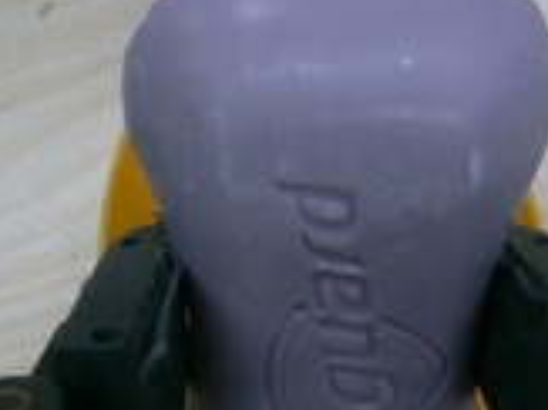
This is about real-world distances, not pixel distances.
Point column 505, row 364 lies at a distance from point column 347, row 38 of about 0.043 metres.
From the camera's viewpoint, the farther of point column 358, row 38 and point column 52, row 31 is point column 52, row 31.
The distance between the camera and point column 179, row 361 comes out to 0.088 metres.
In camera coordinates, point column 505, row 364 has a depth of 0.088 metres.
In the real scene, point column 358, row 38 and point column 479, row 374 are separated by 0.046 metres, point to point.
